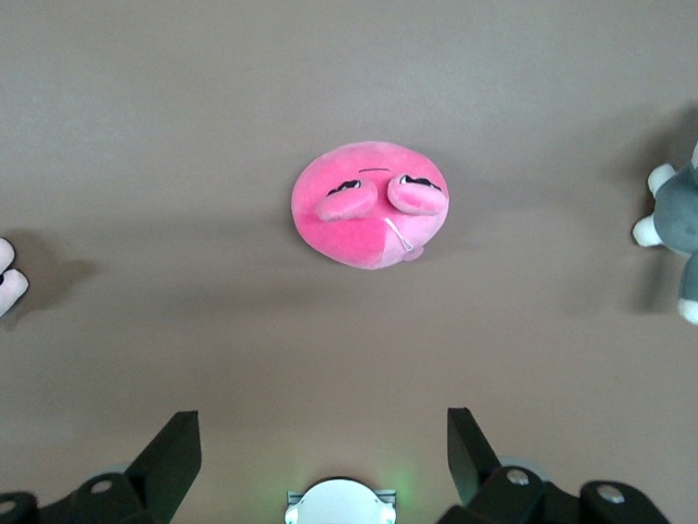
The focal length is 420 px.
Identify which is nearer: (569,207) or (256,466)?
(569,207)

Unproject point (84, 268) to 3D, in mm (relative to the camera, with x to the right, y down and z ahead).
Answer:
(-396, 6, 620)

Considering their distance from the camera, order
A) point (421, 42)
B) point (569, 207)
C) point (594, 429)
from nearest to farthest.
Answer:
point (421, 42) < point (569, 207) < point (594, 429)

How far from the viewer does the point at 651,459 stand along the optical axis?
0.69 m

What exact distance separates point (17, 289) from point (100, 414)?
0.23 meters

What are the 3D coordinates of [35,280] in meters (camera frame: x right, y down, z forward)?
(-0.473, 0.024, 0.626)

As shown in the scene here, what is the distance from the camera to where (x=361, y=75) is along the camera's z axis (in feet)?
1.80

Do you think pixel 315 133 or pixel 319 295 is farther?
pixel 319 295

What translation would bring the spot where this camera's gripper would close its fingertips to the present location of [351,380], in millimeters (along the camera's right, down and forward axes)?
(11, 123, 498)

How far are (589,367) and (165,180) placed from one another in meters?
0.69

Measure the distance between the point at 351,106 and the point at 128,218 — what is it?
13.92 inches

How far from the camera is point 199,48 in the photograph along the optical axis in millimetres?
542

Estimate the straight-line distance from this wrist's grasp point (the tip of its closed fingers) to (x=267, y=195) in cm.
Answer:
46.6

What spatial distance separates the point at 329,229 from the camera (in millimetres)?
479

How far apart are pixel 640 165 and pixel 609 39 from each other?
16.9 cm

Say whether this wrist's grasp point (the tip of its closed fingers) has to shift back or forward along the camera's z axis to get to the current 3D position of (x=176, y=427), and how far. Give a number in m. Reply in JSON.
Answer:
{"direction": "back", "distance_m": 0.031}

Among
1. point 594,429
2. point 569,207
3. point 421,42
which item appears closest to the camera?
point 421,42

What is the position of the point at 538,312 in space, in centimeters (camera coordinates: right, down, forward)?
(27.9, 7.3, 62.8)

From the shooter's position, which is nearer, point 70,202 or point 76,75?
point 76,75

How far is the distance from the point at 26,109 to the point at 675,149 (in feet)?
2.87

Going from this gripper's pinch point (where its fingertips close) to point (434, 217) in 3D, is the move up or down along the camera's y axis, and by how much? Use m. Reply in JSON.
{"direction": "up", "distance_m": 0.109}

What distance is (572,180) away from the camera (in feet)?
1.90

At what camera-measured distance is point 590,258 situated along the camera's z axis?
605 mm

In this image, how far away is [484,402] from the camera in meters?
0.67

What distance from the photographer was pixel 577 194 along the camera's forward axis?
58.3 centimetres

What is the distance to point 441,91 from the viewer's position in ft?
1.81

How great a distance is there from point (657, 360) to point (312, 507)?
0.59 meters
